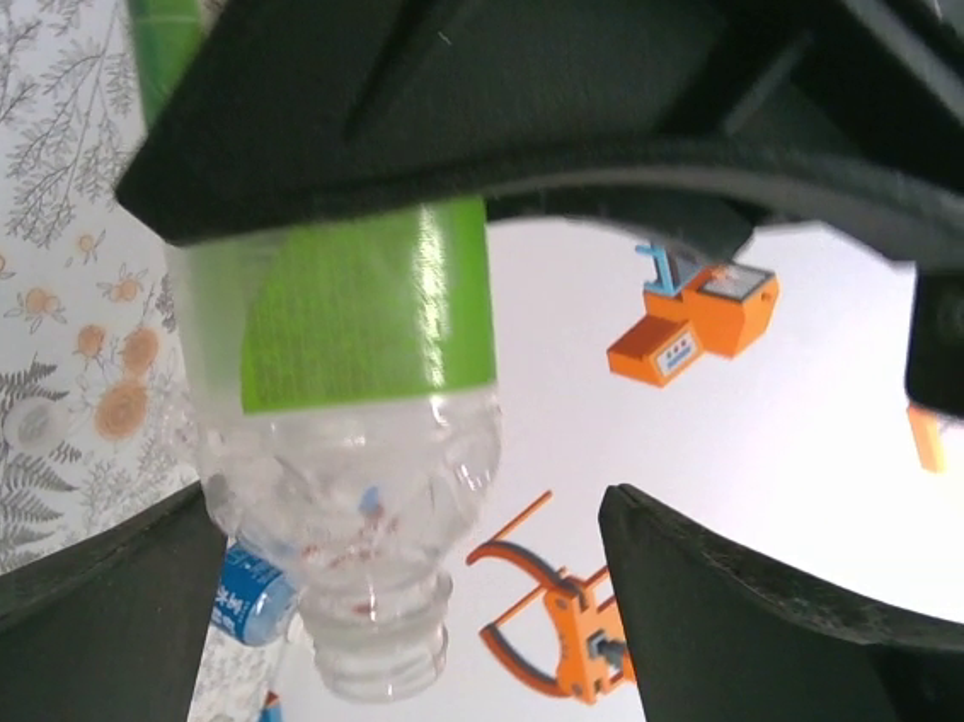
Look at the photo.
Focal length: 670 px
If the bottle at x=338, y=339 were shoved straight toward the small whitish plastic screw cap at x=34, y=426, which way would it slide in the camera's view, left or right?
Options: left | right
left

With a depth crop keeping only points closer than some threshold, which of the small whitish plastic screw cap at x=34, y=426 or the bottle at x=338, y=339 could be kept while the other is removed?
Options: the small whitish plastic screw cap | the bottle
the bottle

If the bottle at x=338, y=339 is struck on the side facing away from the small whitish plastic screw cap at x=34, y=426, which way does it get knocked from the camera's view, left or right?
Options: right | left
left

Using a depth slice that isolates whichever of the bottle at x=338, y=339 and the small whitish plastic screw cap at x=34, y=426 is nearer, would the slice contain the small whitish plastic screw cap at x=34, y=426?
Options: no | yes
no

